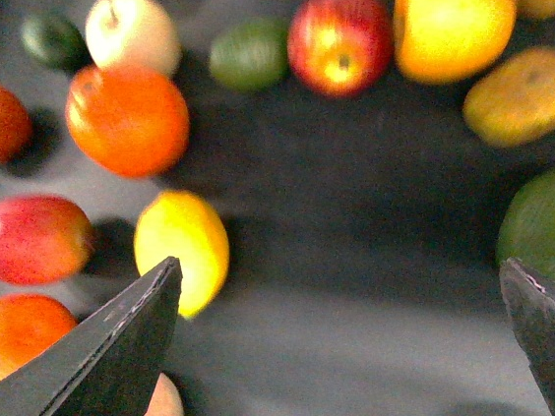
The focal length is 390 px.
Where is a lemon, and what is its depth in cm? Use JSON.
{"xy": [180, 226], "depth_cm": 26.1}
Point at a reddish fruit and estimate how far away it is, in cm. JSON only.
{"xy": [40, 231], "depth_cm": 29.5}
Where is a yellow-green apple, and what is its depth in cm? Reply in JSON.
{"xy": [130, 28], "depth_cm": 33.4}
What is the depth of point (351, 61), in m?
0.272
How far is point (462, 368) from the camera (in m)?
0.230
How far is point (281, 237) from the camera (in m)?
0.292
